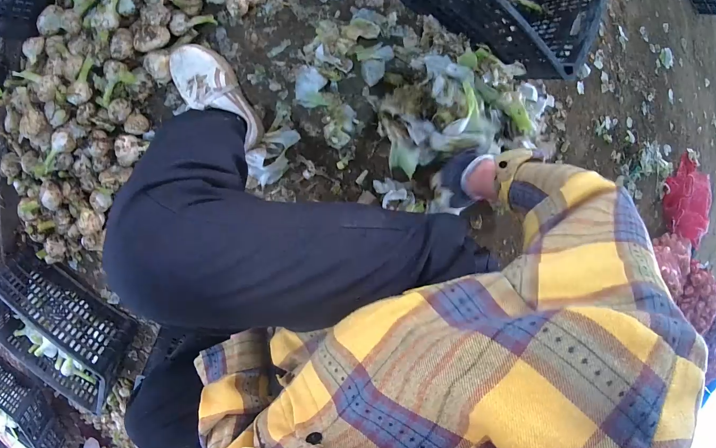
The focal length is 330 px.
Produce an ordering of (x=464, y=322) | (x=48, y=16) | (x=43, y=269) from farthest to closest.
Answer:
(x=43, y=269)
(x=48, y=16)
(x=464, y=322)

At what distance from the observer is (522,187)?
37.0 centimetres

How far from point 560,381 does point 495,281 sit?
99mm

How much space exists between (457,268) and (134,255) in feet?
1.00

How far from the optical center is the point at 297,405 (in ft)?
0.81

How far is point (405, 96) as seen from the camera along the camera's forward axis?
561mm

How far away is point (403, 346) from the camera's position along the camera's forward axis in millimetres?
209

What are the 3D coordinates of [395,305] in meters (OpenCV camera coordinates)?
(0.029, 0.061, 0.239)

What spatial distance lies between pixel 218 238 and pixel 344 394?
5.77 inches

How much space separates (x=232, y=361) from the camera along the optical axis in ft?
1.21

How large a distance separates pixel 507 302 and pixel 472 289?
2.9 cm

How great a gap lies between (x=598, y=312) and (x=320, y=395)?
0.692 ft

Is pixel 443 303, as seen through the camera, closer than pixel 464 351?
No

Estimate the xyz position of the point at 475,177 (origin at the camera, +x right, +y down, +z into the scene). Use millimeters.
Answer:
(168, -64, 440)

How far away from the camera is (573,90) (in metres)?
0.65

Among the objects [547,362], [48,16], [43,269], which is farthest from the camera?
[43,269]

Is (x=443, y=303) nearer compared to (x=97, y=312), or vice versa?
(x=443, y=303)

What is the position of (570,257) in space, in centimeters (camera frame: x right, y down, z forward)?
(15.9, 2.6, 20.4)

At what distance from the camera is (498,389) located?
0.14m

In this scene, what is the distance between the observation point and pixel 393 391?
18.9 cm

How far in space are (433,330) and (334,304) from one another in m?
0.10

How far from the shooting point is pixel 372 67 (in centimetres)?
56.0

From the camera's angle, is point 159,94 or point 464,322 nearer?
point 464,322
